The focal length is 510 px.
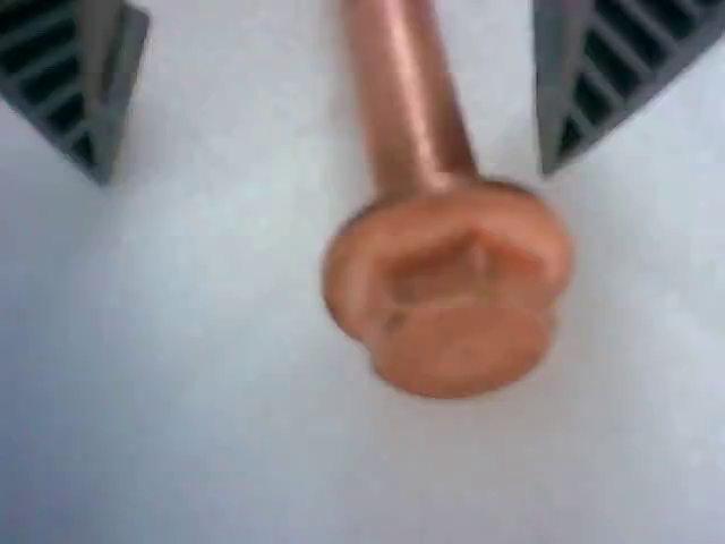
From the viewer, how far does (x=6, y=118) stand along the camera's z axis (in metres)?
0.131

